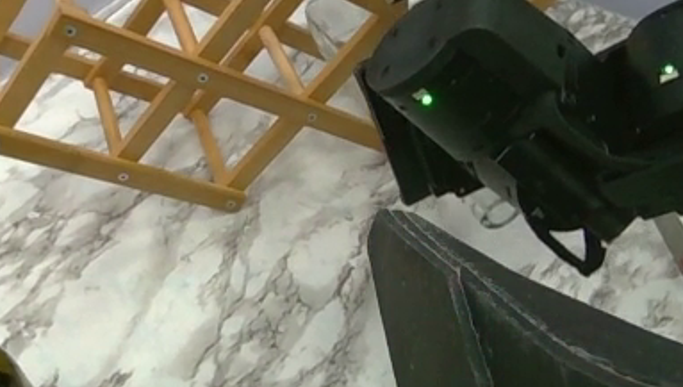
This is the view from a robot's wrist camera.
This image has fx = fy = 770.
<question>Which is closer to where the photo was taken from, pixel (220, 123) or pixel (136, 147)? Use a full sentence.</question>
<answer>Of pixel (220, 123) and pixel (136, 147), the one in front from the camera's view is pixel (136, 147).</answer>
<question>Can you tell how far pixel (123, 348) is from the camera? Use a full sentence.</question>
<answer>Pixel (123, 348) has a depth from the camera of 57.3 cm.</answer>
<question>Give me the depth of pixel (239, 125). Use a full sentence.</question>
<answer>The range from the camera to pixel (239, 125) is 71.3 cm.</answer>
<question>Depth of pixel (106, 93) from the viewer? Use a full sentence.</question>
<answer>The depth of pixel (106, 93) is 61.3 cm.</answer>
<question>What depth would a depth sensor at the camera report for pixel (507, 300)? Use a full sentence.</question>
<answer>Relative to the camera, pixel (507, 300) sits at a depth of 10.5 cm.</answer>
<question>What distance is pixel (189, 134) from the camera at? Use a full sentence.</question>
<answer>The camera sees pixel (189, 134) at a depth of 70.3 cm.</answer>
<question>how far away is pixel (220, 123) from pixel (507, 300)
Use a full sentence.</question>
<answer>The estimated distance from pixel (220, 123) to pixel (507, 300) is 62.9 cm.</answer>
